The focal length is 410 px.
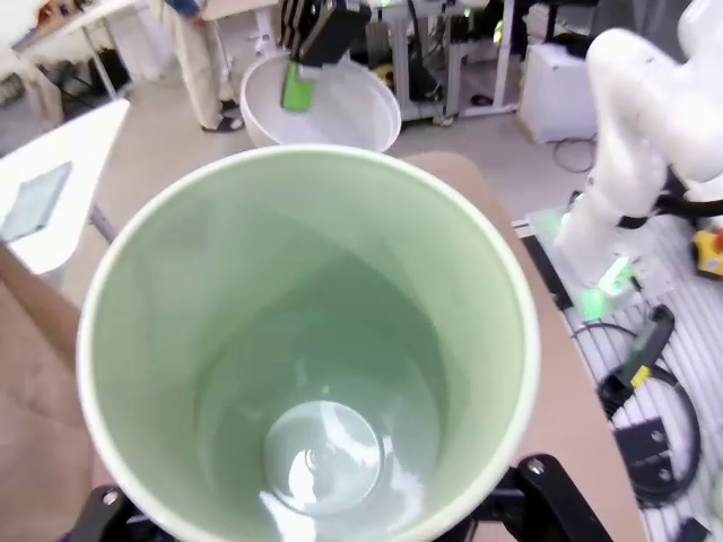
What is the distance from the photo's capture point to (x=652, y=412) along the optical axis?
0.492 m

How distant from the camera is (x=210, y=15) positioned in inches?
49.35

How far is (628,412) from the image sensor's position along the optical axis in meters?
0.500

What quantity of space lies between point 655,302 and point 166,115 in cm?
279.0

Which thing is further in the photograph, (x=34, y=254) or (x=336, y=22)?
(x=34, y=254)

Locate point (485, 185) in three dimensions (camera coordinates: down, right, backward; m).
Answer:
(-0.141, 0.198, -0.581)

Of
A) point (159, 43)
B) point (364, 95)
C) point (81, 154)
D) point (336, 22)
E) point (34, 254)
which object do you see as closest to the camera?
point (336, 22)

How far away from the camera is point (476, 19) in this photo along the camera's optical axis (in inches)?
81.39

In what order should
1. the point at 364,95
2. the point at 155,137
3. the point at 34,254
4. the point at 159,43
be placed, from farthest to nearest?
the point at 159,43 → the point at 155,137 → the point at 34,254 → the point at 364,95

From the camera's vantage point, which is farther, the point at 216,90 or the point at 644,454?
the point at 216,90

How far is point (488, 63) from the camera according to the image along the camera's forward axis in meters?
2.414

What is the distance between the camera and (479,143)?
1.984 meters

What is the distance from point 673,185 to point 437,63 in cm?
164.8

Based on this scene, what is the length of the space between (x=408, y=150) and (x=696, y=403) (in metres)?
1.775

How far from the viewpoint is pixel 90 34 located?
7.244ft

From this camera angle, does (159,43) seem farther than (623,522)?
Yes

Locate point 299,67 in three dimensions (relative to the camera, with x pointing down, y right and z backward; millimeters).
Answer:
(-152, -38, -264)

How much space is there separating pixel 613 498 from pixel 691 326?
43.3cm

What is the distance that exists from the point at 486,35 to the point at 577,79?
2.666 ft

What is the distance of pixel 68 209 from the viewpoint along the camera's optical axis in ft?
2.229

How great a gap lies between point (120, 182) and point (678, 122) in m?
2.469

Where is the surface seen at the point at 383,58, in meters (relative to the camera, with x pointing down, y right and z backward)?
(-1.289, 0.177, -2.141)

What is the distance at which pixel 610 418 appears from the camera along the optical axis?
1.603 ft
